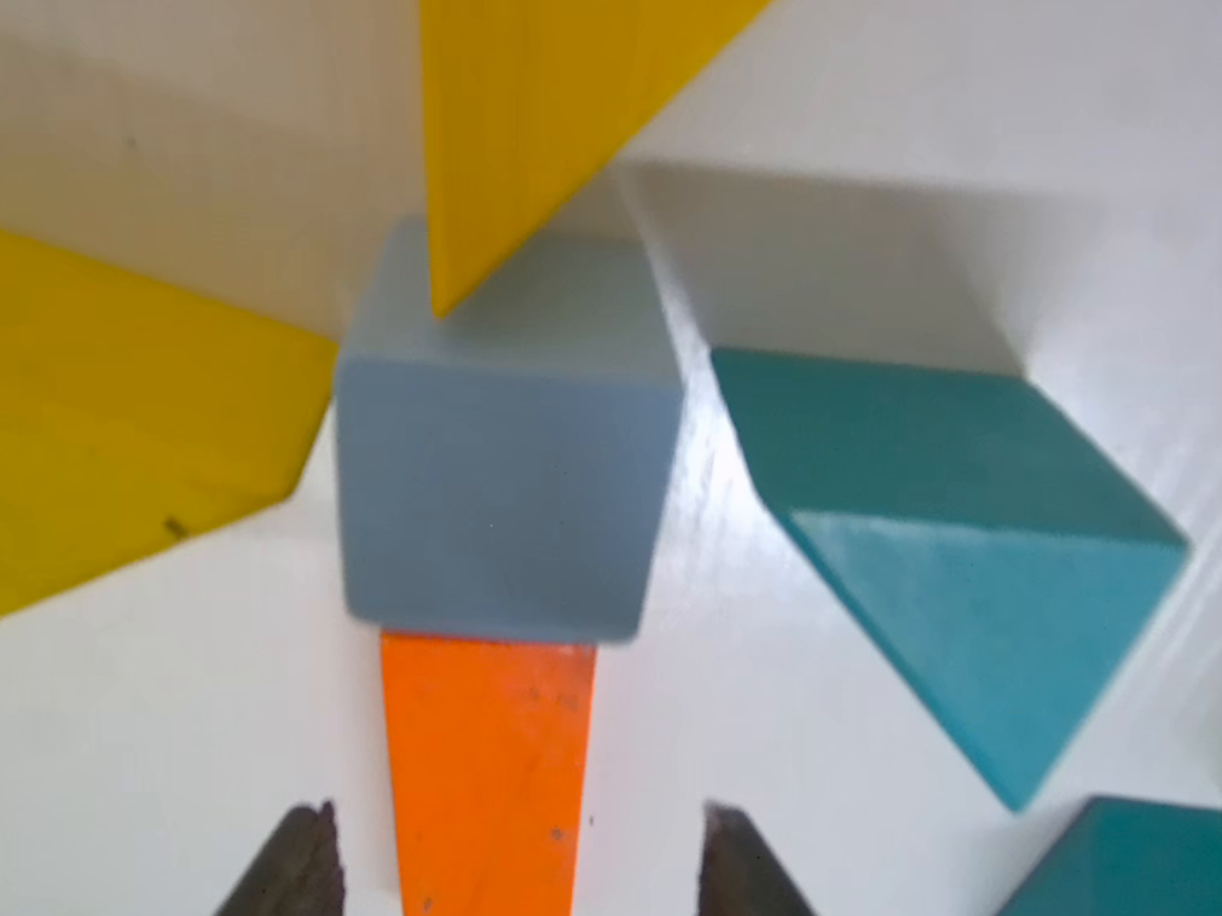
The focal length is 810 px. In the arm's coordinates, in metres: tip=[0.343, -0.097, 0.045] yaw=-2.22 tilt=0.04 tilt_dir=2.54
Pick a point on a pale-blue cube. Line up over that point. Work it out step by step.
Pale-blue cube: at (499, 476)
Where the gripper would land: (518, 711)
Error right in the image ≈ -0.002 m
Error up in the image ≈ 0.050 m
Image right, in the arm's axes = (cos(yaw), sin(yaw)) = (cos(-2.22), sin(-2.22)) = (-0.605, -0.797)
Image up, in the arm's axes = (-sin(yaw), cos(yaw)) = (0.797, -0.605)
Move = error right × image right + error up × image up = -0.002 × (-0.605, -0.797) + 0.050 × (0.797, -0.605) = (0.041, -0.029) m
New position = tip + move = (0.343, -0.097) + (0.041, -0.029) = (0.384, -0.126) m
Length of the move = √(0.041² + (-0.029)²) = 0.050 m
Lined up before the move (within 0.02 m)? 0.050 ≥ 0.02, so no
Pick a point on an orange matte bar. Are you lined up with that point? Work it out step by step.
Orange matte bar: at (487, 803)
Where the gripper would land: (518, 711)
Error right in the image ≈ -0.005 m
Error up in the image ≈ -0.019 m
Image right, in the arm's axes = (cos(yaw), sin(yaw)) = (cos(-2.22), sin(-2.22)) = (-0.605, -0.797)
Image up, in the arm's axes = (-sin(yaw), cos(yaw)) = (0.797, -0.605)
Move = error right × image right + error up × image up = -0.005 × (-0.605, -0.797) + (-0.019) × (0.797, -0.605) = (-0.012, 0.015) m
New position = tip + move = (0.343, -0.097) + (-0.012, 0.015) = (0.331, -0.082) m
Length of the move = √((-0.012)² + 0.015²) = 0.019 m
Lined up (within 0.02 m)? 0.019 < 0.02, so yes
